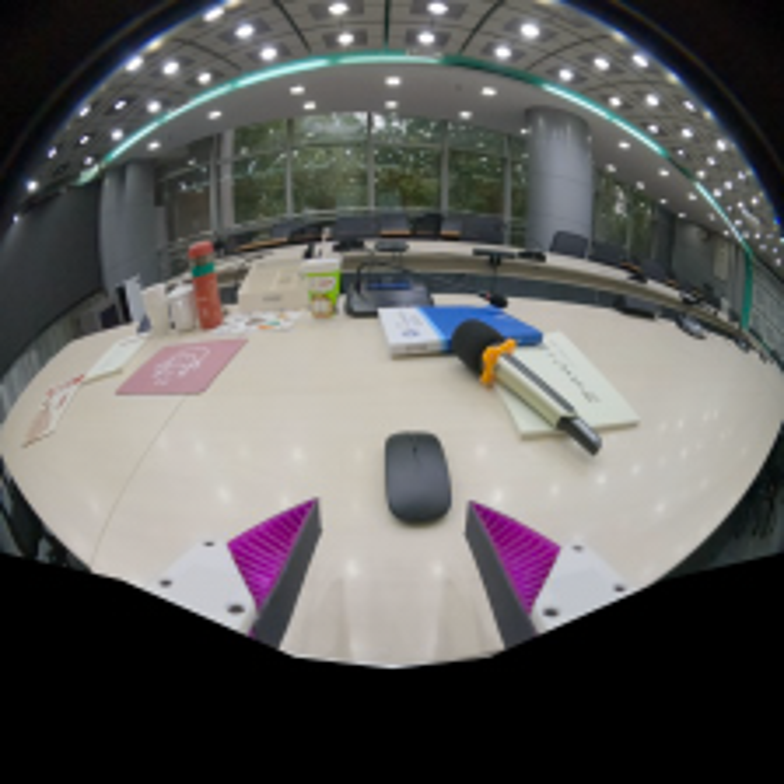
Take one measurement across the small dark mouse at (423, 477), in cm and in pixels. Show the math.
True size ≈ 5.2 cm
Endpoints: (386, 477), (446, 477)
Apparent size = 446 - 386 = 60 px
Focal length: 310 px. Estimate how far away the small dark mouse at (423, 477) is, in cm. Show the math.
Distance = focal length · true size / apparent size = 310 · 5.2 / 60 = 26.9 cm
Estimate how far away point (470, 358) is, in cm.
42.5
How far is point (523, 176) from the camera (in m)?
4.440
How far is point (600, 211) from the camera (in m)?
4.140
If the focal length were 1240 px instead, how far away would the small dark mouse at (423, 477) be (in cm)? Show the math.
Distance = focal length · true size / apparent size = 1240 · 5.2 / 60 = 107.5 cm
